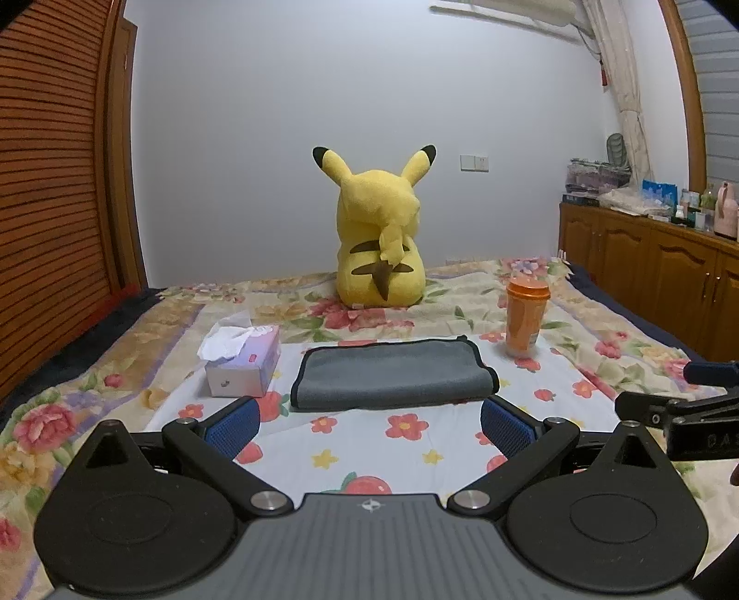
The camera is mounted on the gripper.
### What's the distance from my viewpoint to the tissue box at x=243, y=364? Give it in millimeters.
478

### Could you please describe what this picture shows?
A black gripper is in front of a table with floral coverings, on which there are a grey mat, a box of tissues, an orange cup and a yellow plush toy facing away, with wooden cabinets to the right.

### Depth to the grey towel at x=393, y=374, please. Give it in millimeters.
529

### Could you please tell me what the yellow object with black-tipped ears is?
It is a Pikachu plush toy.

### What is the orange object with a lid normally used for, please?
Holding drinks

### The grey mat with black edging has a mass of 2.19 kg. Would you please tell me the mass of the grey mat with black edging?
2.19 kg

